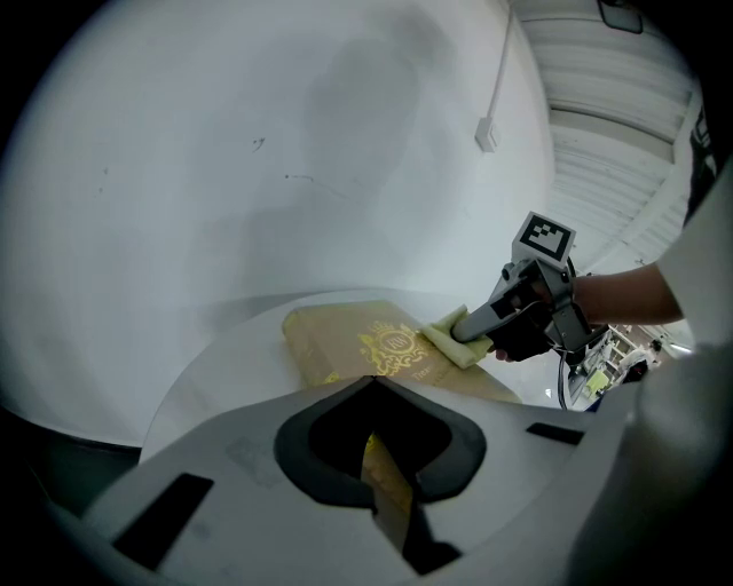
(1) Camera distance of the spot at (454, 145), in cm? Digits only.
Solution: 35
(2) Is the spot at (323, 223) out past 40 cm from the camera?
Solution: No
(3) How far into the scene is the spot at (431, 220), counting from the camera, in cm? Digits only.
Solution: 44
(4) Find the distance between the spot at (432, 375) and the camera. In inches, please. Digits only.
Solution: 6
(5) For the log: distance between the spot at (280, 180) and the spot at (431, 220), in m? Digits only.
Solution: 0.38
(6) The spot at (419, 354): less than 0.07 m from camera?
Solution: No
